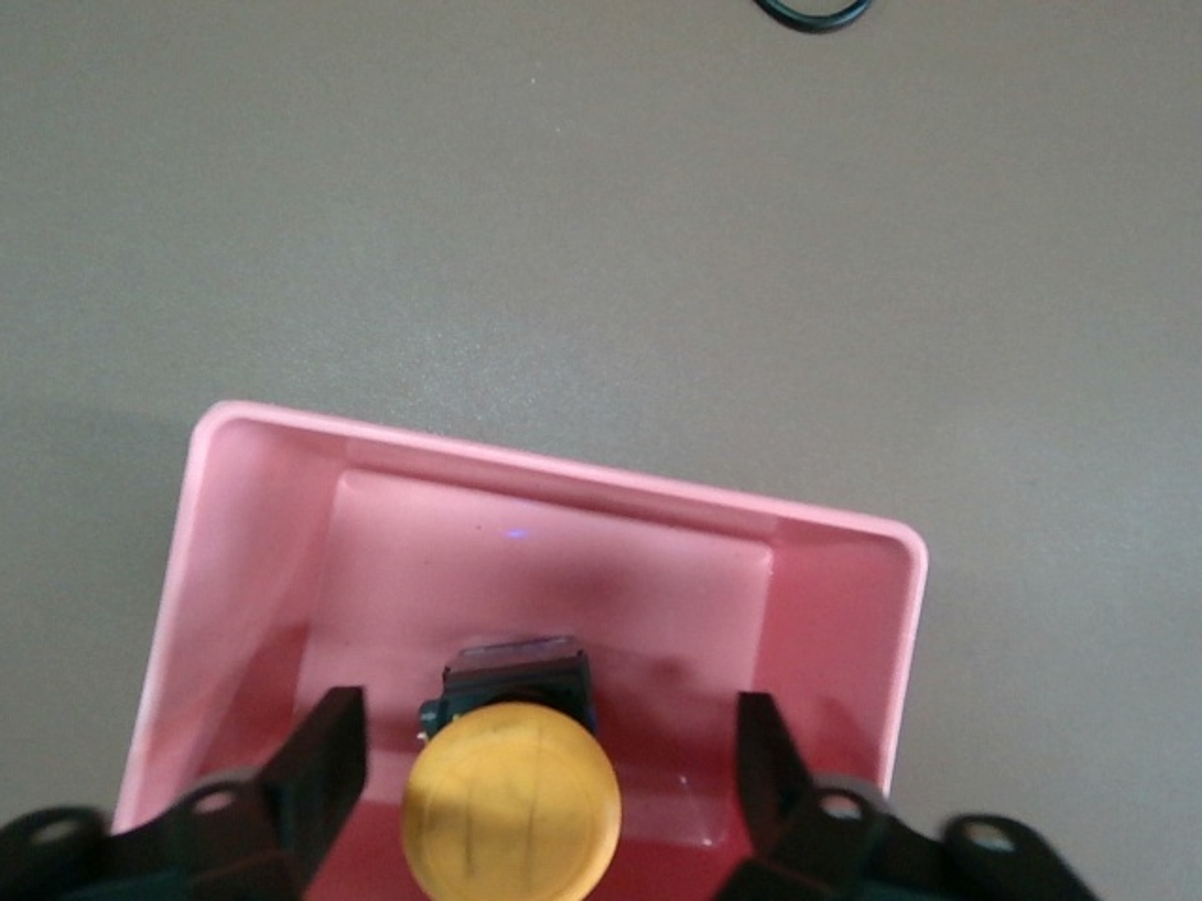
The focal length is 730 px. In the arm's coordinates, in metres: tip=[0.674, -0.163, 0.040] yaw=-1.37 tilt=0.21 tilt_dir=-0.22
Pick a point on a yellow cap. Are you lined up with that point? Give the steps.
Yellow cap: pixel (511, 811)
Spot straight below the gripper: (557, 717)
Offset right in the image ~ -0.009 m
Offset up in the image ~ -0.004 m
Image right, in the arm's axes = (cos(yaw), sin(yaw)) = (cos(-1.37), sin(-1.37)) = (0.199, -0.980)
Image up, in the arm's axes = (-sin(yaw), cos(yaw)) = (0.980, 0.199)
Move = offset right * image right + offset up * image up = -0.009 * (0.199, -0.980) + (-0.004) * (0.980, 0.199) = (-0.006, 0.008) m
Target = tip + move = (0.674, -0.163) + (-0.006, 0.008) = (0.668, -0.155) m
Distance to move = sqrt((-0.006)**2 + 0.008**2) = 0.010 m
Lined up (within 0.02 m)? 0.010 < 0.02, so yes
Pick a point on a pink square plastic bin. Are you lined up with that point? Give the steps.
Pink square plastic bin: pixel (348, 552)
Spot straight below the gripper: (557, 717)
Offset right in the image ~ -0.057 m
Offset up in the image ~ 0.036 m
Image right, in the arm's axes = (cos(yaw), sin(yaw)) = (cos(-1.37), sin(-1.37)) = (0.199, -0.980)
Image up, in the arm's axes = (-sin(yaw), cos(yaw)) = (0.980, 0.199)
Move = offset right * image right + offset up * image up = -0.057 * (0.199, -0.980) + 0.036 * (0.980, 0.199) = (0.024, 0.063) m
Target = tip + move = (0.674, -0.163) + (0.024, 0.063) = (0.698, -0.100) m
Distance to move = sqrt(0.024**2 + 0.063**2) = 0.067 m
Lined up (within 0.02 m)? 0.067 >= 0.02, so no
